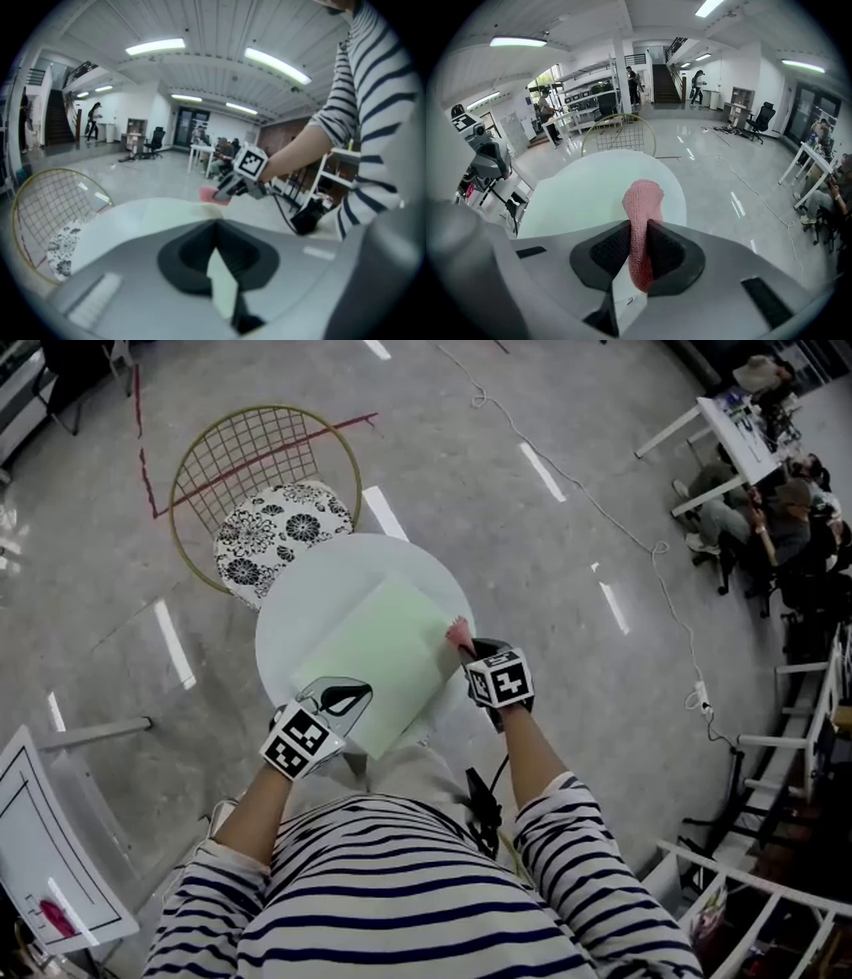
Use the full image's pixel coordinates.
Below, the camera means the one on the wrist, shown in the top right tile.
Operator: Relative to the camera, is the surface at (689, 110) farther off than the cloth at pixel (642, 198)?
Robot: Yes.
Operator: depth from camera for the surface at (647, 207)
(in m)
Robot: 0.106 m.
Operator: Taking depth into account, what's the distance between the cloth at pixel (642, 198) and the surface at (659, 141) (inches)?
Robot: 76.5 in.
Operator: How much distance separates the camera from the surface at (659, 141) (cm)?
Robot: 190.7 cm.
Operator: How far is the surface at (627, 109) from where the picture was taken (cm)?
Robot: 285.9 cm.
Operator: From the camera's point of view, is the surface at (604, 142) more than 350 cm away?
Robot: No.
